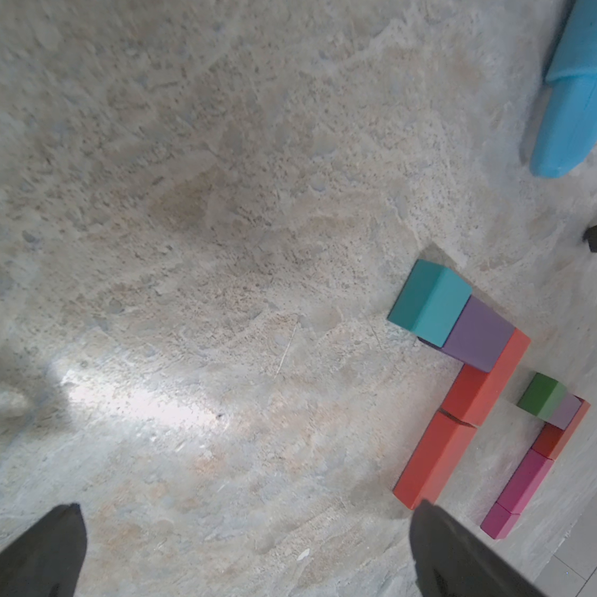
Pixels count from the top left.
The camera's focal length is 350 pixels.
Measured against the claw, the teal block lies right.
The forward distance from the fingertips along the tool axis to the teal block is 7.7 cm.
In the wrist view, the vertical jog that puts the tool tip in line with the teal block is 2.2 cm up.
